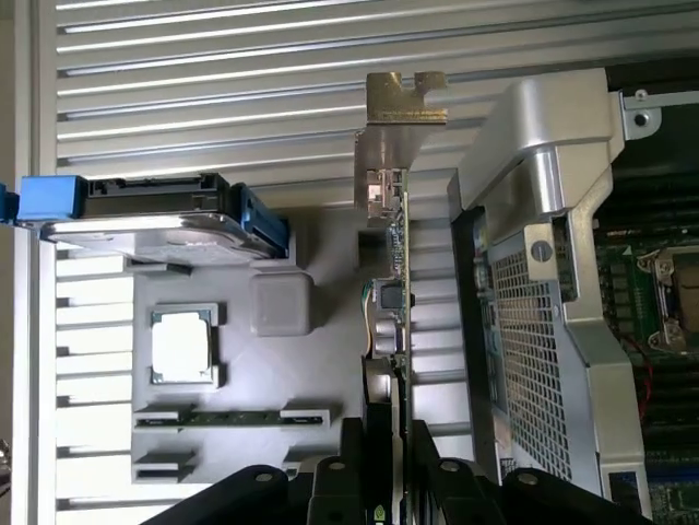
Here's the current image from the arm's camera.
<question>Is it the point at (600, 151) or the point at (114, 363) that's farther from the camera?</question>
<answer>point at (114, 363)</answer>
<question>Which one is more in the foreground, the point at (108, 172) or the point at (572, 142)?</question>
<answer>point at (572, 142)</answer>
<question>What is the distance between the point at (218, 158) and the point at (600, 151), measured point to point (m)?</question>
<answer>0.286</answer>
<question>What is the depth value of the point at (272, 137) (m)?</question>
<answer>0.359</answer>
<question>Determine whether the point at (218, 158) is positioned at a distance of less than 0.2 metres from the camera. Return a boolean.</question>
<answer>False</answer>
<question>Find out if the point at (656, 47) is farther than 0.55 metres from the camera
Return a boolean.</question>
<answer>False</answer>
